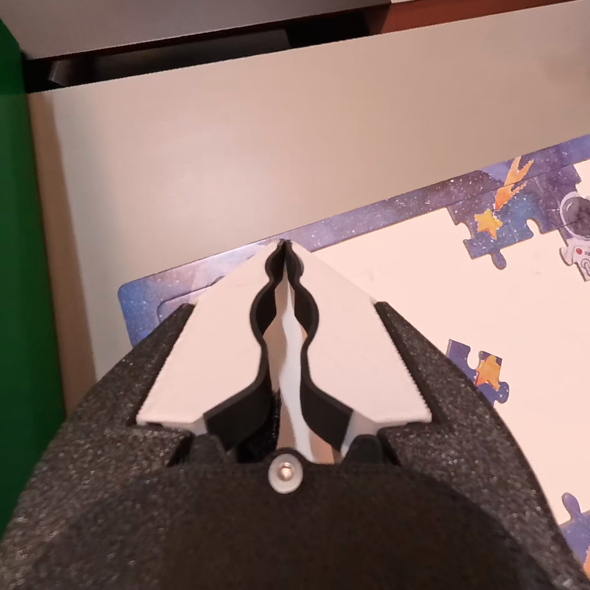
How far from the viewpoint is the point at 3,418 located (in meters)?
0.101

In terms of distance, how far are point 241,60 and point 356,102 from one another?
0.071 metres

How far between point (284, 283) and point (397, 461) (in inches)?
4.05

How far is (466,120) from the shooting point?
0.572 feet

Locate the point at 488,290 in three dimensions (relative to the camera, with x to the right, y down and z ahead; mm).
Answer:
(100, -4, 162)

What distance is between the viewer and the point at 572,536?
0.149 metres

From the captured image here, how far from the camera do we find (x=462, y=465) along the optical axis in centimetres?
5.9

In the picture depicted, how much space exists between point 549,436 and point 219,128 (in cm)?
22.6

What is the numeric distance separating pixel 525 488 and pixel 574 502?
5.60 inches

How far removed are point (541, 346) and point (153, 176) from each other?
216mm

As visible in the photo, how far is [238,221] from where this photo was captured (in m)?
0.156

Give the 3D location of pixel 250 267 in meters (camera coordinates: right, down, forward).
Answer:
(-0.016, -0.011, 0.112)

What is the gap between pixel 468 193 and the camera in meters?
0.169

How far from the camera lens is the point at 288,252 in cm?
12.3

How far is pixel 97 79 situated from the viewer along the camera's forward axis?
6.49 inches

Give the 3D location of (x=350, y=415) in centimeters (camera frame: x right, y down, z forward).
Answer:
(1.2, 2.5, 6.8)

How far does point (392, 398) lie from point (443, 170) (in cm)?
14.9

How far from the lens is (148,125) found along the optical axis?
0.158 m
